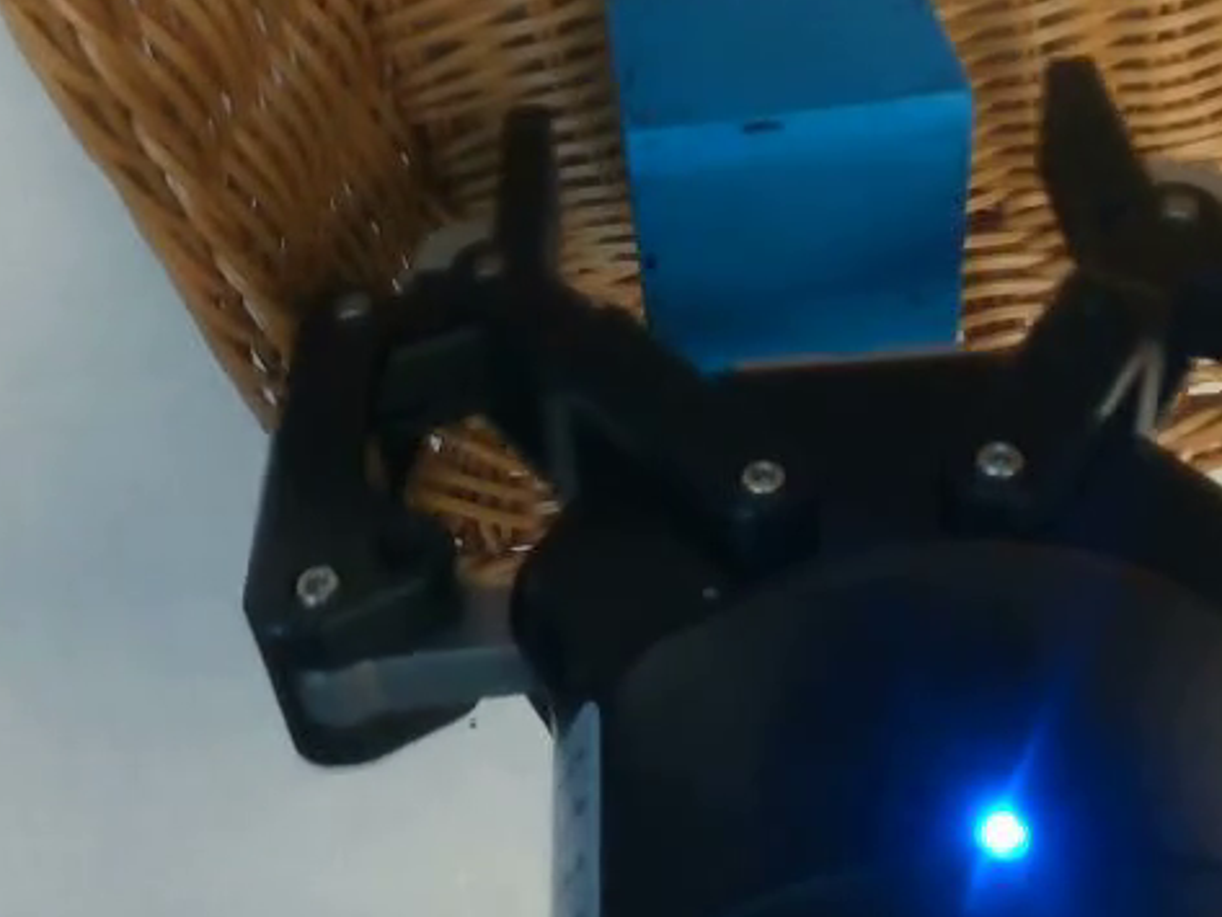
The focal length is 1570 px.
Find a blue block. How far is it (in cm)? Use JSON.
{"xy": [789, 205], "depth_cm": 23.7}
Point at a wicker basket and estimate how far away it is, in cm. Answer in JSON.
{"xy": [140, 27], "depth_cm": 22.8}
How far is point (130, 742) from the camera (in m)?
0.43
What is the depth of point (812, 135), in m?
0.23
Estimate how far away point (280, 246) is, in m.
0.26
